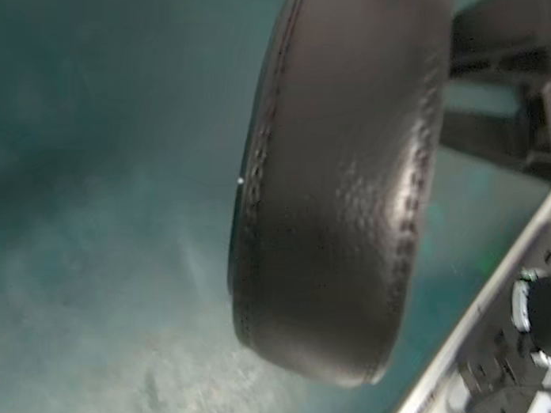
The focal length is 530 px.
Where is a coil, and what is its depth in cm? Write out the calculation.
Pixel: (339, 162)
Edges: (246, 141), (430, 178)
Size in pixels = √((430 − 246)² + (178 − 141)²) = 188 px
Actual size ≈ 3.9 cm
Distance = focal length × actual size / size in pixels = 530 × 3.9 / 188 = 11.0 cm
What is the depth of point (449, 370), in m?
0.377
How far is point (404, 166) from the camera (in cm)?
10.8
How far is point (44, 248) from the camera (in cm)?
25.4
